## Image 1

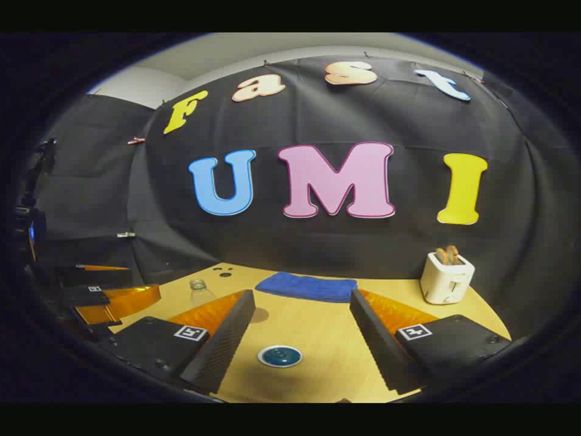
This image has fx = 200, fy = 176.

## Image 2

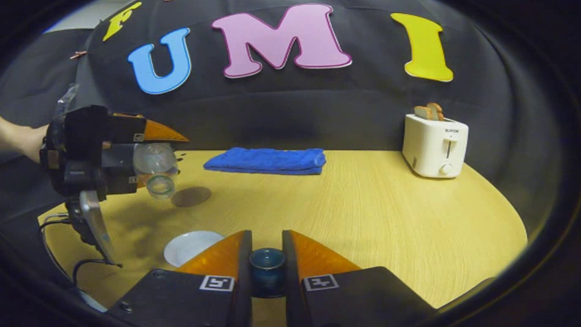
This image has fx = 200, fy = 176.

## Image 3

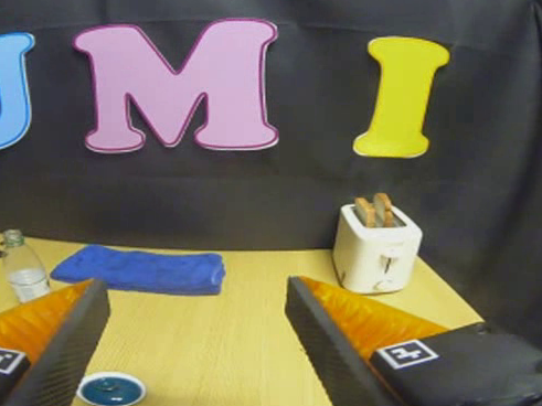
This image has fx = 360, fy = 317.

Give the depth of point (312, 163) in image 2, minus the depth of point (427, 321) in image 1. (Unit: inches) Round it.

17 inches.

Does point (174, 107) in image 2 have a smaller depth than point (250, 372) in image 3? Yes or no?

No.

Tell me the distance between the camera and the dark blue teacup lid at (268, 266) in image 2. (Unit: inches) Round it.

About 4 inches.

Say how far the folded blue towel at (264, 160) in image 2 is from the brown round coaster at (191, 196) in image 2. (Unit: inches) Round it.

About 10 inches.

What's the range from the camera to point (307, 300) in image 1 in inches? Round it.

About 24 inches.

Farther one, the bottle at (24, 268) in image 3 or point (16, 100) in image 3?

Point (16, 100) in image 3.

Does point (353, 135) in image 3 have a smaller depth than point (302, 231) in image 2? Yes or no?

No.

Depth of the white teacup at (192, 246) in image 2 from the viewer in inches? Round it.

About 9 inches.

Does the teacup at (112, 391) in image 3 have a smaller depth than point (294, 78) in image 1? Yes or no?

Yes.

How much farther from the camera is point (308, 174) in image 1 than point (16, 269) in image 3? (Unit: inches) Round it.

8 inches.

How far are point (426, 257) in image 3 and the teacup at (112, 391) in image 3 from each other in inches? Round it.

About 31 inches.

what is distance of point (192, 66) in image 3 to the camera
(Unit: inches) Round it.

About 23 inches.

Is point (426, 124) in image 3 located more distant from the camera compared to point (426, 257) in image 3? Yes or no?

No.

